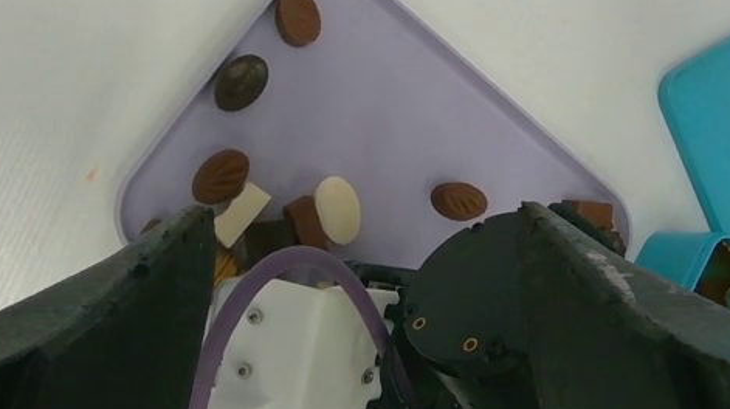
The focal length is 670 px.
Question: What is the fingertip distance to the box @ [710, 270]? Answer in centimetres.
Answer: about 40.8 cm

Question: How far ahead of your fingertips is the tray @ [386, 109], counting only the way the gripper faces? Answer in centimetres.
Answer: about 20.5 cm

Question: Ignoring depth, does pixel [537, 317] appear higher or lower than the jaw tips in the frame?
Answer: lower

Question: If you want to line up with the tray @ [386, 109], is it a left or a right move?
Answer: right

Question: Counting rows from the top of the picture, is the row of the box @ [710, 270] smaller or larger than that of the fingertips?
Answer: larger

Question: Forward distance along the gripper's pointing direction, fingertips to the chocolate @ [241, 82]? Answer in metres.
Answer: about 0.180 m

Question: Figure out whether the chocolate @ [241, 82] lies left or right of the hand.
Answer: left

